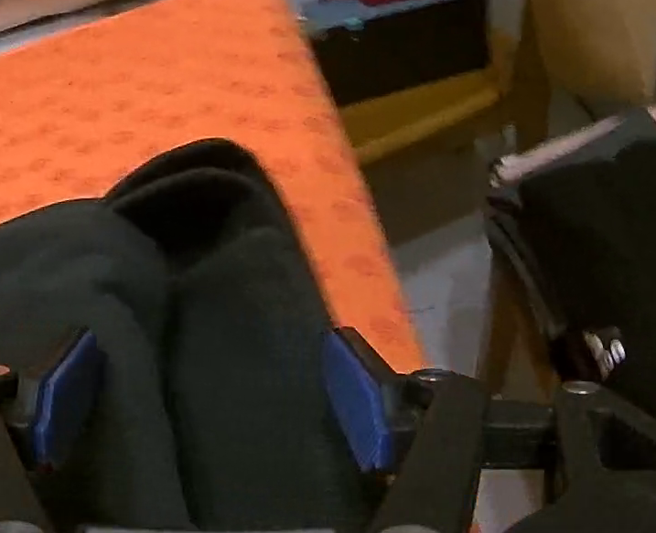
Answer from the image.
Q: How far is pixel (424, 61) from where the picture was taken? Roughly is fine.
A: 84 cm
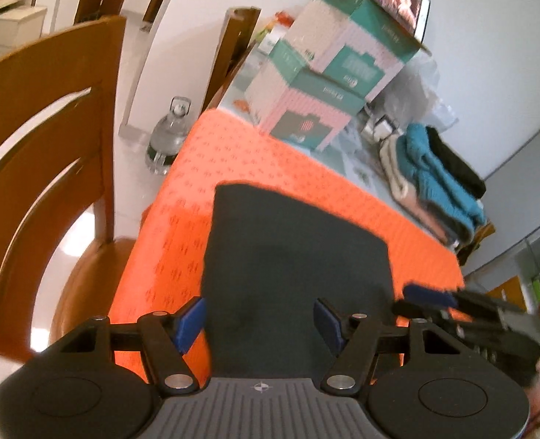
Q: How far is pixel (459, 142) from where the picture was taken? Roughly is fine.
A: 119 cm
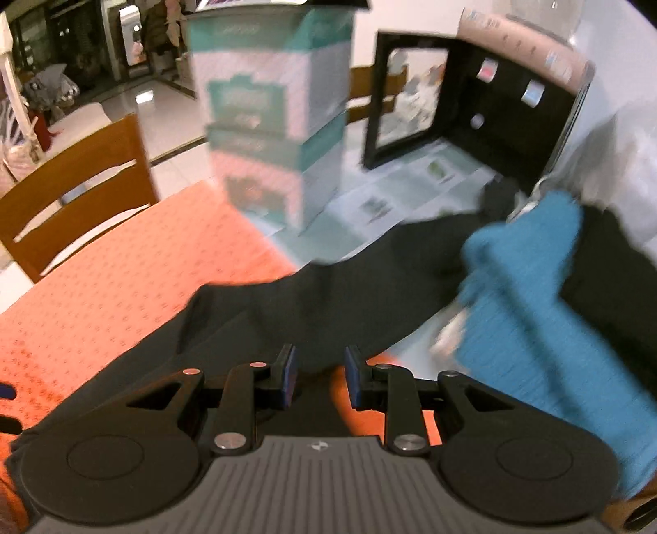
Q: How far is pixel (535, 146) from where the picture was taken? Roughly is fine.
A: 46 cm
